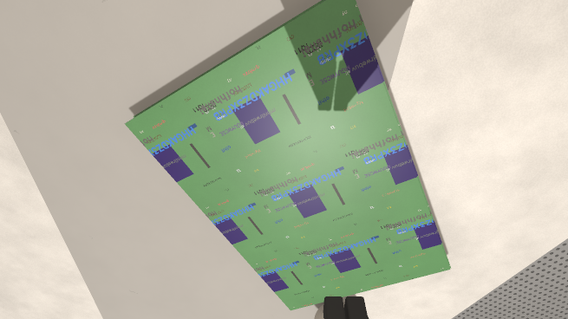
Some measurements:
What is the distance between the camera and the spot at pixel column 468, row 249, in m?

0.256 m

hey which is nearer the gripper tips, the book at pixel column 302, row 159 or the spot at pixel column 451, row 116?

the book at pixel column 302, row 159

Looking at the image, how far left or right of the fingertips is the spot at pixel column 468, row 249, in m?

right: 0.128 m

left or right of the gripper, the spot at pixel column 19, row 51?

left

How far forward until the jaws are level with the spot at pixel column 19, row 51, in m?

0.124 m

